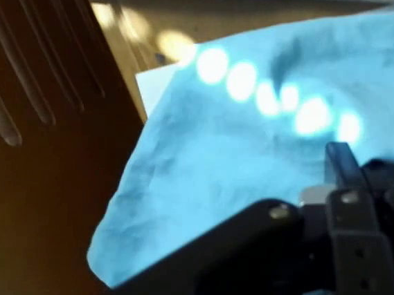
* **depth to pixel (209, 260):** 4.1in
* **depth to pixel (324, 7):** 9.4in
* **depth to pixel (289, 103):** 7.3in
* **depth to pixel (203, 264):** 4.1in
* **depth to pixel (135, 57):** 9.8in
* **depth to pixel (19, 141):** 12.3in
